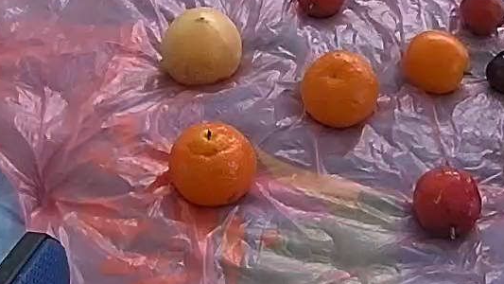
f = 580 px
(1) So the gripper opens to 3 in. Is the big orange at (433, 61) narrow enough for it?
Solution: Yes
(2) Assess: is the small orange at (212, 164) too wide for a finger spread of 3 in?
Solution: No
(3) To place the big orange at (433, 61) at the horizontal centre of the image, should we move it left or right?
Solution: Left
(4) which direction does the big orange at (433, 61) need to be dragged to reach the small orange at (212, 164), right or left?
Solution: Left
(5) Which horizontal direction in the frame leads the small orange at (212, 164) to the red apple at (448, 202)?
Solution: Right
